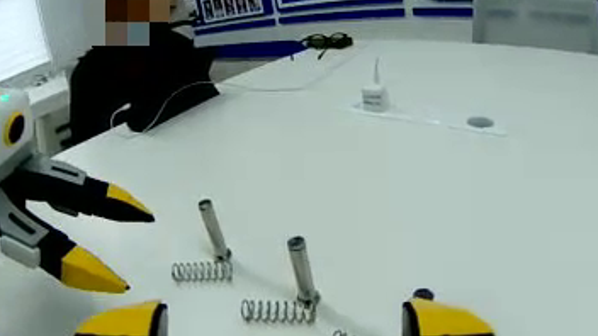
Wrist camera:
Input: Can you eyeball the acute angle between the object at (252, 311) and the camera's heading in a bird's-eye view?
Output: 78 deg
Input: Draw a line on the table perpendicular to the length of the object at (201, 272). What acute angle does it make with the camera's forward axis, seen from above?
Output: 3 deg
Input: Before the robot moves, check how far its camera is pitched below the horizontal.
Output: 28 deg
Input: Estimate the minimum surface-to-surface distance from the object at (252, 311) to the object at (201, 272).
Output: 4.0 centimetres
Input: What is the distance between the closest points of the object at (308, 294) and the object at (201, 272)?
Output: 6.7 centimetres
